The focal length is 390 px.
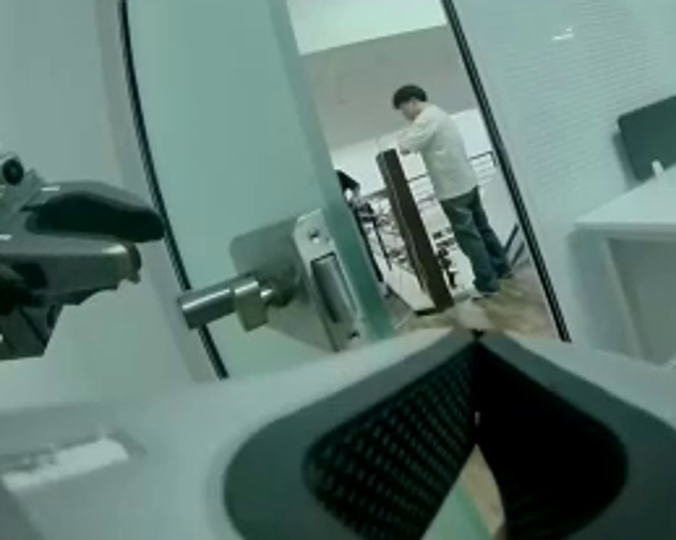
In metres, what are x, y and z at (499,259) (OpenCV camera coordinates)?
(1.033, -0.029, 2.471)

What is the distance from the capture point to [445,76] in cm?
278.3

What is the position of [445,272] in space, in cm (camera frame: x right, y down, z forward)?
(78.7, 4.2, 297.1)

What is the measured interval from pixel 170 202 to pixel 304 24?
7.161 feet

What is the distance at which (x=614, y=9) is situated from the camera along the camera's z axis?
2.950 ft

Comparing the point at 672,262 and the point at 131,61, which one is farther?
the point at 672,262

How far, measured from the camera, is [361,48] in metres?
2.699

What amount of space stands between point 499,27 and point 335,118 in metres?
2.193

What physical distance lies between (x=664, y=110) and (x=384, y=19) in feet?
7.289

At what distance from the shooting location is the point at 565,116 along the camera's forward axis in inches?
37.75

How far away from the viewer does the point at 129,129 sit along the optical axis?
896 mm

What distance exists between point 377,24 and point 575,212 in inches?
88.87

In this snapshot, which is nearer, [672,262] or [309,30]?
[672,262]

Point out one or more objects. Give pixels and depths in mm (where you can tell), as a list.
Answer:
- handle [264,298]
- person [450,160]: 2238 mm

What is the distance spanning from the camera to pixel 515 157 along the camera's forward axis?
973 mm

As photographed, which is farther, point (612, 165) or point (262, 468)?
point (612, 165)

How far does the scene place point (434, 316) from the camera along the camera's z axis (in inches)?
114.66

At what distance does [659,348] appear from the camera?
1070 mm
